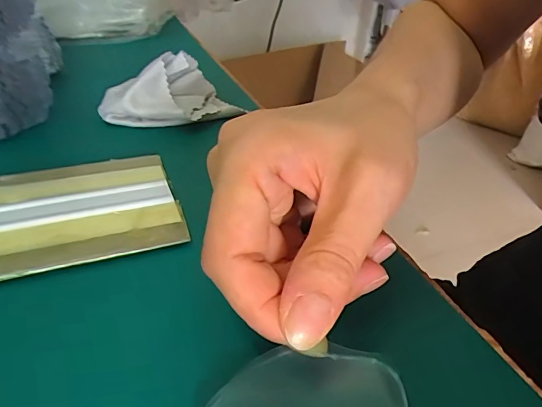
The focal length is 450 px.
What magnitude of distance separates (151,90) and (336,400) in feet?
0.682

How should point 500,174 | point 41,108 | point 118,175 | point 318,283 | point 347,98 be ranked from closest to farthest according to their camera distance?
point 318,283 → point 347,98 → point 118,175 → point 41,108 → point 500,174

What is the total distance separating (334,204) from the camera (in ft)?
0.483

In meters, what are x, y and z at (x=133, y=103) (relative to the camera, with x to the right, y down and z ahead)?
(-0.083, -0.061, 0.270)

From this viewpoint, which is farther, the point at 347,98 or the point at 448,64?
the point at 448,64

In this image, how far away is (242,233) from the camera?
14.2cm

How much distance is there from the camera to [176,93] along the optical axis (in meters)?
0.301

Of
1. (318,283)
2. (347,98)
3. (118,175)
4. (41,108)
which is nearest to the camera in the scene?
(318,283)

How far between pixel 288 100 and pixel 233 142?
1244 millimetres

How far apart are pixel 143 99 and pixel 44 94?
2.34 inches

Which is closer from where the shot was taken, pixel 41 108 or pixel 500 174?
pixel 41 108

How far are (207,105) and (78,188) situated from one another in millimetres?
108

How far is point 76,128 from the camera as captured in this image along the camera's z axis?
0.289m

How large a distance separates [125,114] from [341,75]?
1.207 m

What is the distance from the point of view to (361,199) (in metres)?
0.142

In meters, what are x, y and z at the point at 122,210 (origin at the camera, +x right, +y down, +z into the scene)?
(-0.069, 0.003, 0.207)

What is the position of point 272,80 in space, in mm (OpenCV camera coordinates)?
(5, -346, 1255)

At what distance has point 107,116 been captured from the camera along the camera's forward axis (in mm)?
275

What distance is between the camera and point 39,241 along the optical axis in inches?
7.40

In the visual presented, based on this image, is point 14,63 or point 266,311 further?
point 14,63

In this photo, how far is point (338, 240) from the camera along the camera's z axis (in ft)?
0.464

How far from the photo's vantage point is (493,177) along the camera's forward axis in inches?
67.92

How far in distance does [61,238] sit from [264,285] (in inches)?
3.99
